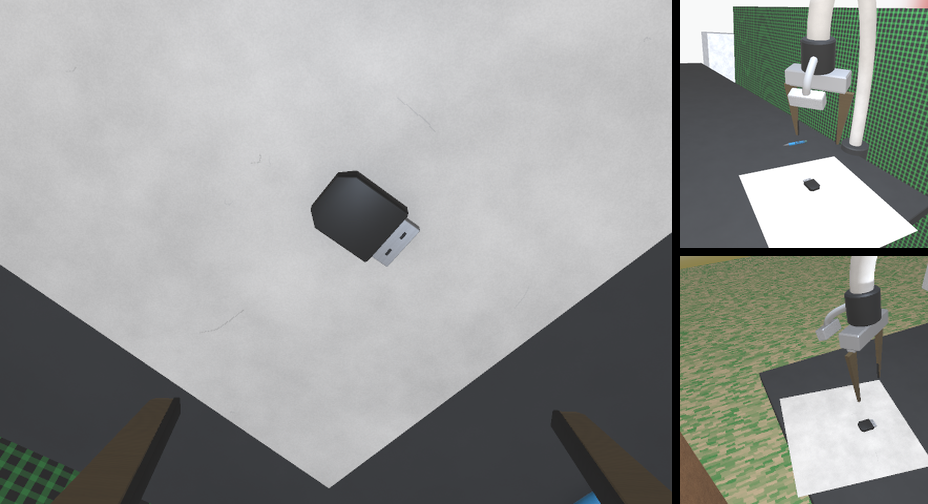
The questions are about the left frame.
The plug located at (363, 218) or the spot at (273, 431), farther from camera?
the spot at (273, 431)
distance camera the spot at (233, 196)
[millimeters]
258 millimeters
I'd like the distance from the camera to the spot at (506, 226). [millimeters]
262 millimeters
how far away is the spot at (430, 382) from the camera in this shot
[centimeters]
30.1 centimeters
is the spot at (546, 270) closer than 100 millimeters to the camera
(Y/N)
N
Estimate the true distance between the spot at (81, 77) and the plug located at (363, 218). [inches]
5.0 inches
